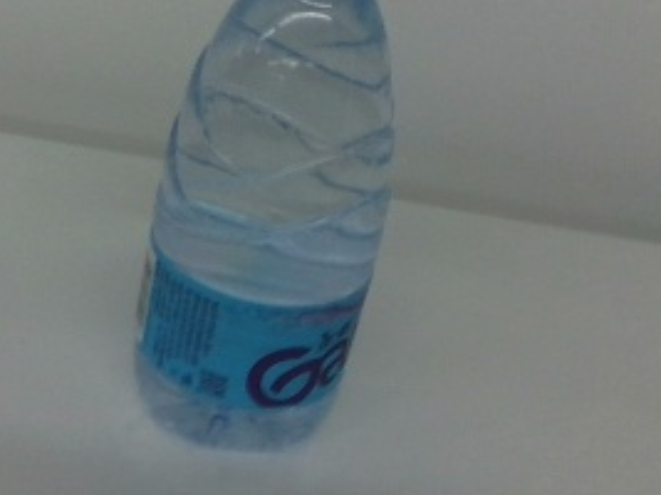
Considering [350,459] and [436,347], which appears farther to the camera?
[436,347]

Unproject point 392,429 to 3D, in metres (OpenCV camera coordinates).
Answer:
(0.020, 0.061, 0.379)

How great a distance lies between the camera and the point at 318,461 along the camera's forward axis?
0.356m

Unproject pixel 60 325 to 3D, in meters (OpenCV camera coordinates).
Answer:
(-0.094, 0.027, 0.384)

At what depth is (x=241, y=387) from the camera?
0.306m

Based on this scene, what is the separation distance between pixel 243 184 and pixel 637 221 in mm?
349

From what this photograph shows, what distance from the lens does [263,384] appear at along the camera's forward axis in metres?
0.306

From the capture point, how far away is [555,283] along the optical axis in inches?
19.41

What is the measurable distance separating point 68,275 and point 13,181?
76mm

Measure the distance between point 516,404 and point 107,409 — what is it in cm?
14.6

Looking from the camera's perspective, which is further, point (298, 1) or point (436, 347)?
point (436, 347)

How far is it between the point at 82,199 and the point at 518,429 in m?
0.201

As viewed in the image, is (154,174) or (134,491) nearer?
(134,491)

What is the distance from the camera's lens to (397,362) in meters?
0.412

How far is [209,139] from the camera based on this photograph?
0.286m

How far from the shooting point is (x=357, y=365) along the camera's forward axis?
15.95 inches

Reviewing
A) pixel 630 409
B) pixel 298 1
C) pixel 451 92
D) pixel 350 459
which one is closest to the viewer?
pixel 298 1

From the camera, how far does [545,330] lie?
0.457m

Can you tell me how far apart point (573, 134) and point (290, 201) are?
11.84 inches

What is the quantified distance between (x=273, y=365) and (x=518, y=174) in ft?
0.961

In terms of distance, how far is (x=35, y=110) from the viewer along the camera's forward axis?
1.748 ft

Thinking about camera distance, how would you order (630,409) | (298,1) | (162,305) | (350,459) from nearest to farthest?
(298,1) → (162,305) → (350,459) → (630,409)

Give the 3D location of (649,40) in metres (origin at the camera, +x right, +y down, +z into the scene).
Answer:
(0.147, -0.096, 0.532)
